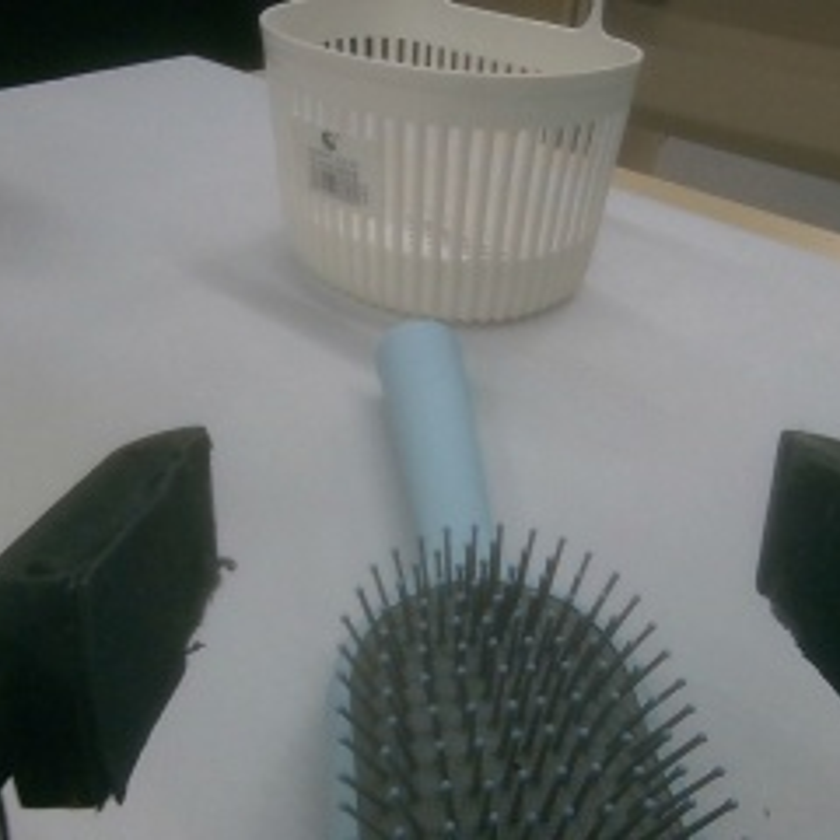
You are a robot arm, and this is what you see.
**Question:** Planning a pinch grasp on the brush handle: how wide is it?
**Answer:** 1.0 in.

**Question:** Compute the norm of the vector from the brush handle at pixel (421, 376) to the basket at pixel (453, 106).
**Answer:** 3.7 in.

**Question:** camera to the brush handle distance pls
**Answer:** 9.9 in.

